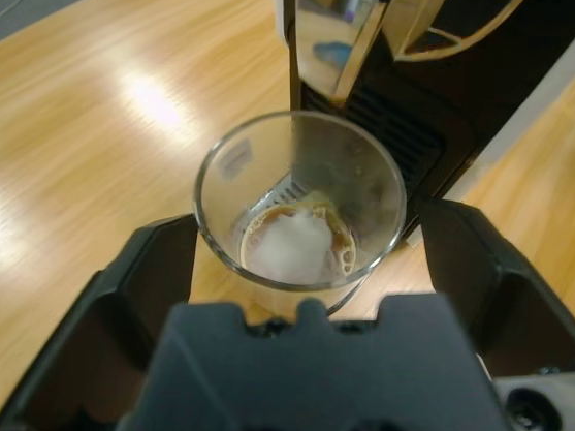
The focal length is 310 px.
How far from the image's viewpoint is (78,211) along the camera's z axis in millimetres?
221

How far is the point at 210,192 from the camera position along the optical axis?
11.6cm

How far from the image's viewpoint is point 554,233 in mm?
215

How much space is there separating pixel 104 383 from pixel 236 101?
243mm

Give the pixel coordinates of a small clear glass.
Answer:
(300, 202)

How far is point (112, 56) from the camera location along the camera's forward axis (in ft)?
0.977

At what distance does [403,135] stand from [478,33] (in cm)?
4.9

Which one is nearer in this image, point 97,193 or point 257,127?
point 257,127

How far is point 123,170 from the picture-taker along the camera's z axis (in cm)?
23.8

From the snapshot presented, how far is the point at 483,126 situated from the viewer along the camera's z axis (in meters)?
0.097

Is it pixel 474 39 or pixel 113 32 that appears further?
pixel 113 32

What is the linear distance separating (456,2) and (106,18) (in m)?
0.365

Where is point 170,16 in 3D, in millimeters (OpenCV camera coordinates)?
(-117, -199, 327)

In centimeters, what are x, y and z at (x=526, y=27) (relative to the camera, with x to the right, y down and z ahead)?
(5.6, -4.4, 7.1)

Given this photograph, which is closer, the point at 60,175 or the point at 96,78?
the point at 60,175

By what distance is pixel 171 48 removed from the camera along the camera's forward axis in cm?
30.5

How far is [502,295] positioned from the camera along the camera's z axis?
0.238 feet

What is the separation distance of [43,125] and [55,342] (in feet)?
0.864
